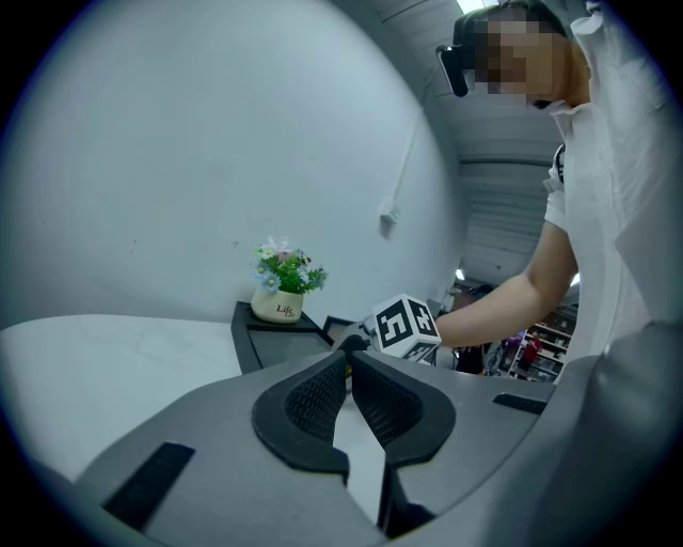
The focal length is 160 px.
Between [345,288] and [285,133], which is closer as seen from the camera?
[285,133]

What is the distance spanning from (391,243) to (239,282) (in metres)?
0.686

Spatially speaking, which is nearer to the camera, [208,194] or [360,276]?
[208,194]

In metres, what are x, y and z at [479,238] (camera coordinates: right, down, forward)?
(2.733, -0.689, 2.627)

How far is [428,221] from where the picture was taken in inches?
40.90

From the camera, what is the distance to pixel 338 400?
3.46 inches

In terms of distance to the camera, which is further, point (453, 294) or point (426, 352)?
point (453, 294)

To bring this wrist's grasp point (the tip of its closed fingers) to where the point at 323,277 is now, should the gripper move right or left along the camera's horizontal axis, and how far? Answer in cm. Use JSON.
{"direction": "left", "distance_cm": 5.6}

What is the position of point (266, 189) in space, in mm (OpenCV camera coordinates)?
(-203, -222, 376)

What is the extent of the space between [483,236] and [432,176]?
260.4 centimetres

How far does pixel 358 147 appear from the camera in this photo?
51.9cm

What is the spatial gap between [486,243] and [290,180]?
12.517 ft

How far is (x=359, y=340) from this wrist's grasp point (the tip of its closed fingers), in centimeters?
16.9

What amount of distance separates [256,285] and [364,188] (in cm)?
52.3

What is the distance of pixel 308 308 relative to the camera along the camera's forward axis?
0.565 metres

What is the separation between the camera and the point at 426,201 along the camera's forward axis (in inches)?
37.64

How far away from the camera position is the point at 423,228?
100.4cm

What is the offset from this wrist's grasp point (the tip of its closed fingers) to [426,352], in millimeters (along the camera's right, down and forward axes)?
(109, 57, 89)

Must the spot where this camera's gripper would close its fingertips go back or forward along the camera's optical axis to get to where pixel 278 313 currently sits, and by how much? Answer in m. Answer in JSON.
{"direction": "forward", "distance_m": 0.238}

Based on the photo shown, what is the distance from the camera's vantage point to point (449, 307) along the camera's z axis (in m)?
1.873

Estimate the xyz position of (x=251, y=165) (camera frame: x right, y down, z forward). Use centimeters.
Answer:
(-23.3, -27.5, 33.3)

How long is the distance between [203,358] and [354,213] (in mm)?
622

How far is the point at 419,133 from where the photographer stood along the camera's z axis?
2.456 ft

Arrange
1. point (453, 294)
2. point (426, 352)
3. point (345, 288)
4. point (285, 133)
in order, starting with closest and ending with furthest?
point (426, 352) → point (285, 133) → point (345, 288) → point (453, 294)

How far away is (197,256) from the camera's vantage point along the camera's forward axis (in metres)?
0.310

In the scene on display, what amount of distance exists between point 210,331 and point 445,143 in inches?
73.65

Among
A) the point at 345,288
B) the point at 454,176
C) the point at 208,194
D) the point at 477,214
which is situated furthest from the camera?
the point at 477,214
